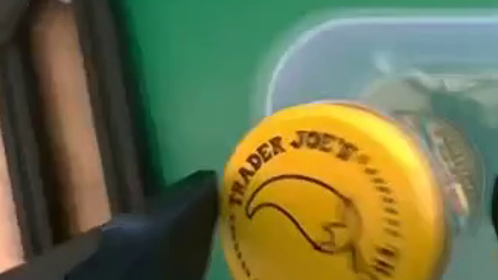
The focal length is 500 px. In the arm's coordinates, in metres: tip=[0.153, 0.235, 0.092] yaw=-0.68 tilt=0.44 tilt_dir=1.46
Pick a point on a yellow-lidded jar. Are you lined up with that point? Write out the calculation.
Yellow-lidded jar: pixel (334, 221)
Spot straight below the gripper: (347, 200)
Offset right in the image ≈ 0.000 m
Offset up in the image ≈ -0.001 m
Image right, in the arm's axes = (cos(yaw), sin(yaw)) = (cos(-0.68), sin(-0.68)) = (0.778, -0.629)
Image up, in the arm's axes = (-sin(yaw), cos(yaw)) = (0.629, 0.778)
Move = offset right × image right + offset up × image up = 0.000 × (0.778, -0.629) + (-0.001) × (0.629, 0.778) = (-0.001, -0.001) m
New position = tip + move = (0.153, 0.235) + (-0.001, -0.001) = (0.152, 0.234) m
Distance to move = √((-0.001)² + (-0.001)²) = 0.001 m
Lined up (within 0.02 m)? 0.001 < 0.02, so yes
